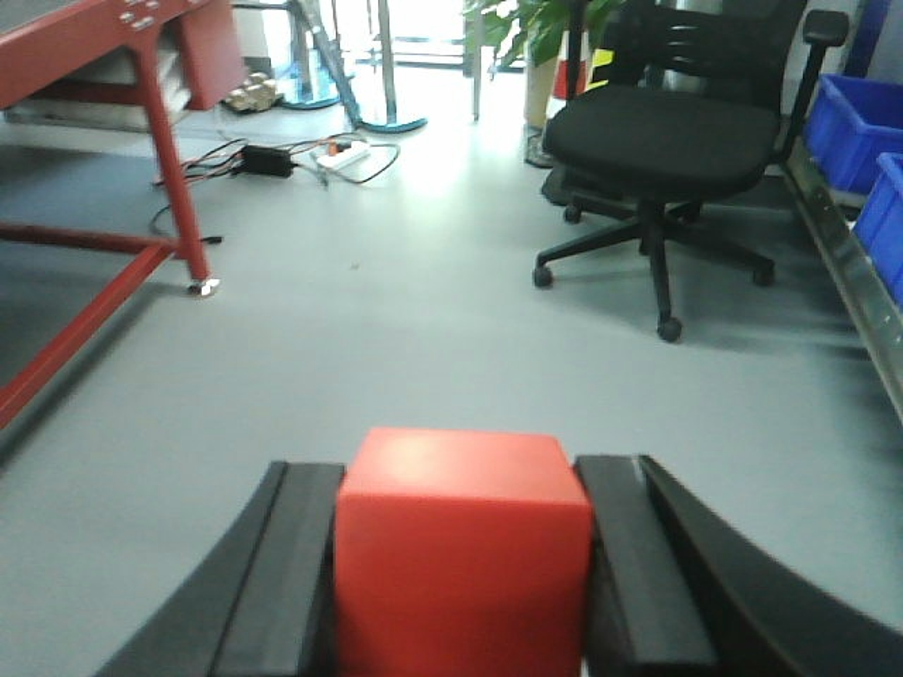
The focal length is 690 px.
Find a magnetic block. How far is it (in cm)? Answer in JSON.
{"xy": [466, 528], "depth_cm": 8.8}
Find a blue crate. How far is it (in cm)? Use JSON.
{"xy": [854, 126], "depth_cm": 150.2}
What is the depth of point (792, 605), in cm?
7.0
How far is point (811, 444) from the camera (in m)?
1.417
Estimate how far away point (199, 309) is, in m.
1.834
